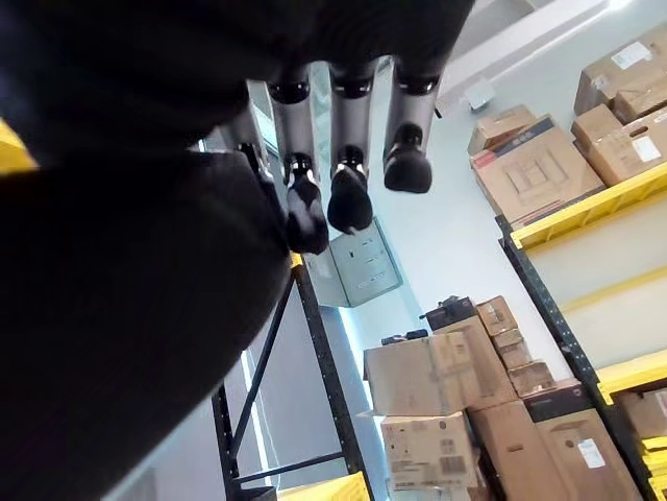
Is the distance from the camera to the spot at pixel (650,61) greater than the distance to the spot at pixel (659,200)? (yes/no)
No.

Is the distance from the camera to the spot at pixel (594,315) greater than the distance to the spot at pixel (123,357)? (yes/no)
Yes.

Is the distance from the camera to the spot at pixel (105,311) greater than the distance to the spot at pixel (588,384)? (yes/no)
No.

The spot at pixel (143,260) is how far from the camera in centimeters?
Around 7.9 cm.

What is the direct line distance between the spot at pixel (105,311) and the spot at pixel (594,315) in centimeters?
Around 172.2 cm.

Compute the norm of the vector from the spot at pixel (123,357) to the spot at pixel (588,384). Report lengths in centimeters.
Around 142.8 cm.

Between the spot at pixel (659,200) and the spot at pixel (650,61), what's the distance in centimeters?
Around 53.7 cm.

